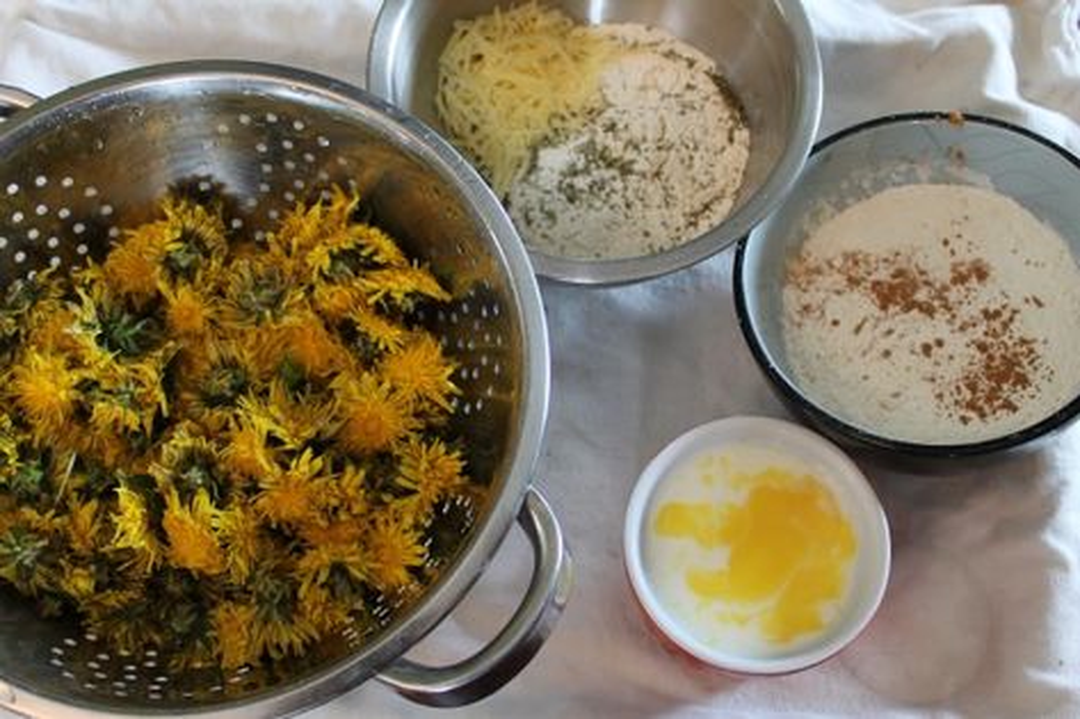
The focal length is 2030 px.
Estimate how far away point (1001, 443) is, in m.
0.78
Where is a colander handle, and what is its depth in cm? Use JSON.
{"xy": [510, 635], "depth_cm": 69.3}
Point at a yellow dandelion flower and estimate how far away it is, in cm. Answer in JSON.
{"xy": [277, 615], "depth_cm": 72.8}
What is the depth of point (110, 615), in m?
0.74
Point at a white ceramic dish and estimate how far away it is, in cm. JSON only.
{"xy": [843, 496], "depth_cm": 79.2}
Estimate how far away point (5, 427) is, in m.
0.75
